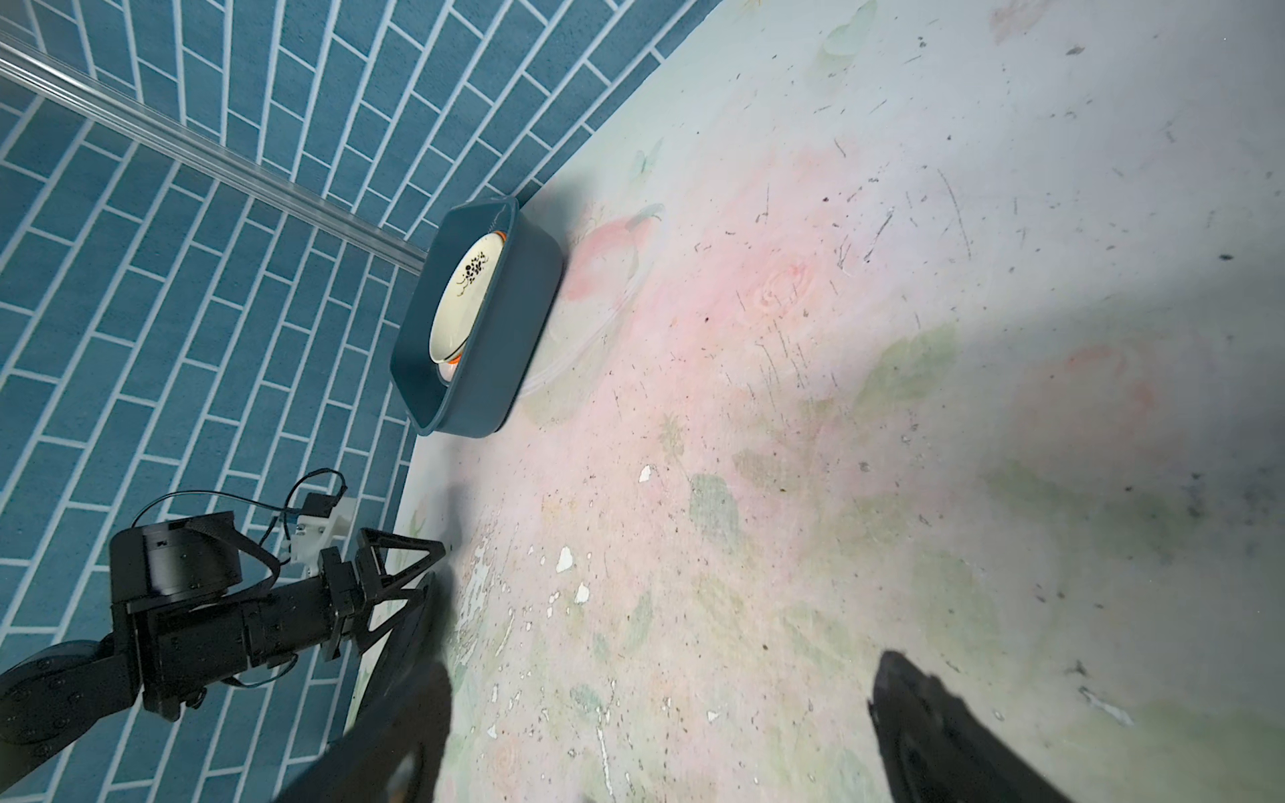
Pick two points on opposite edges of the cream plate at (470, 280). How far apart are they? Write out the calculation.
True span ≈ 15.3 cm
Opposite edges: (436, 362), (488, 234)
Apparent span = √((488 - 436)² + (362 - 234)²) = 138 px
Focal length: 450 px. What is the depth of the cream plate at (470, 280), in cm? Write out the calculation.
Depth = focal length × true span / apparent span = 450 × 15.3 / 138 = 49.9 cm
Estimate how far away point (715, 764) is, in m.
0.22
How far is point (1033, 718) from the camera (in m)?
0.14
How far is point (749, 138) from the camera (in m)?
0.33
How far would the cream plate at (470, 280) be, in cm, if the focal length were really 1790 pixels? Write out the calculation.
Depth = focal length × true span / apparent span = 1790 × 15.3 / 138 = 198.5 cm
